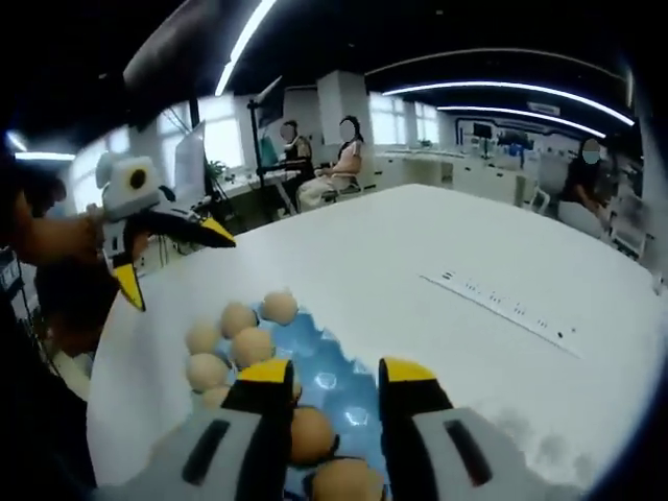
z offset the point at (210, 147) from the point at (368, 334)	2.87 m
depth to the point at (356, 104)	3.56 m
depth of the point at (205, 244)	0.23 m
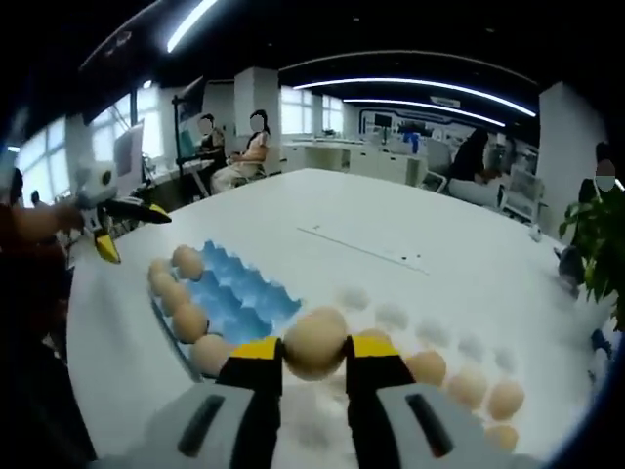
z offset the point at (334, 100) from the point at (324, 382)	5.23 m
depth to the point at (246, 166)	2.13 m
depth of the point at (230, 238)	0.42 m
